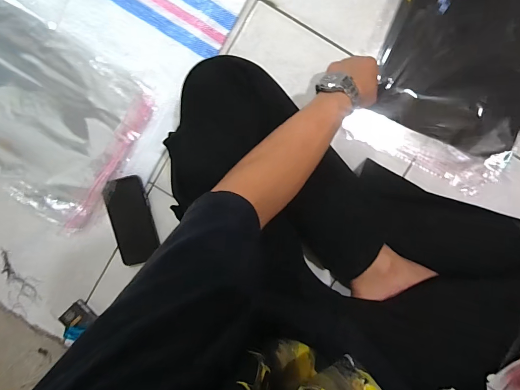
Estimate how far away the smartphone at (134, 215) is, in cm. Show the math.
Edge pixels: (119, 178), (144, 262)
True size parallel to the image plane: about 17.1 cm
Apparent size = sqrt((144 - 119)^2 + (262 - 178)^2) = 88 px
Focal length: about 310 px
Depth = focal length * true size / apparent size = 310 * 17.1 / 88 = 60.2 cm
